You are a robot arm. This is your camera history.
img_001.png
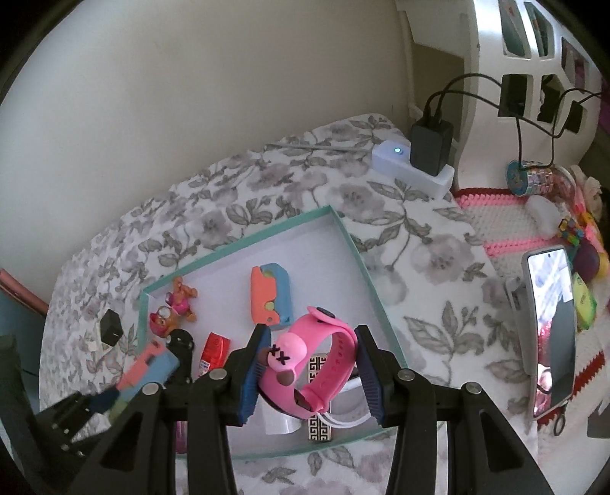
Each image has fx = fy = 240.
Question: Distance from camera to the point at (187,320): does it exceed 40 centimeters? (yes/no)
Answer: no

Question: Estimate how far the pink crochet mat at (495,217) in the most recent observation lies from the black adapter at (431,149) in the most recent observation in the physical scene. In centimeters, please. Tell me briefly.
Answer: My estimate is 13.7 centimeters.

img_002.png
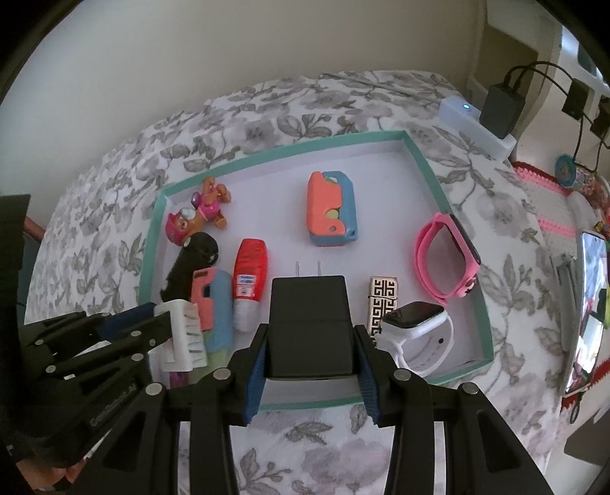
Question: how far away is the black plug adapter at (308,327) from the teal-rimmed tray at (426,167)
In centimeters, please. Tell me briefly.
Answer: Approximately 18.1 centimeters.

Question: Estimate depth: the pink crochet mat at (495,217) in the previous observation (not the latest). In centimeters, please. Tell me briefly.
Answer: It's roughly 24.1 centimeters from the lens.

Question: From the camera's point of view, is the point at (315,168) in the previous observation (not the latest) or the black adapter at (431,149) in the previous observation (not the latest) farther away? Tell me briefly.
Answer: I think the point at (315,168) in the previous observation (not the latest).

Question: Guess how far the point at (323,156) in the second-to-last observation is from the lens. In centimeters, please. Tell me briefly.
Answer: The point at (323,156) in the second-to-last observation sits about 35.6 centimeters away.

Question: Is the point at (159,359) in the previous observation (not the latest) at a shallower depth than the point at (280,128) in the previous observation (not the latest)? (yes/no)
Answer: yes

